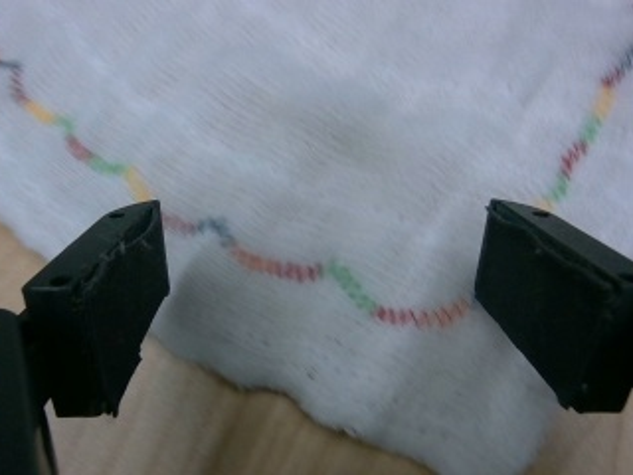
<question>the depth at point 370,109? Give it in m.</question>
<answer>0.124 m</answer>
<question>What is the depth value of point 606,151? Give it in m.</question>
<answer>0.120 m</answer>
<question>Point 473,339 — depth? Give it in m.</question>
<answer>0.103 m</answer>
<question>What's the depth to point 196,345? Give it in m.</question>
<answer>0.102 m</answer>
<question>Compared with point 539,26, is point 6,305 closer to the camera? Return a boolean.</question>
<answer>true</answer>
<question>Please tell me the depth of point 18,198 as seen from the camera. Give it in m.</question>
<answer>0.114 m</answer>
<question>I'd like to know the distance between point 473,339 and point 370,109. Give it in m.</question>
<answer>0.068 m</answer>
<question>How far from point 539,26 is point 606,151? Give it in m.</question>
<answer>0.045 m</answer>
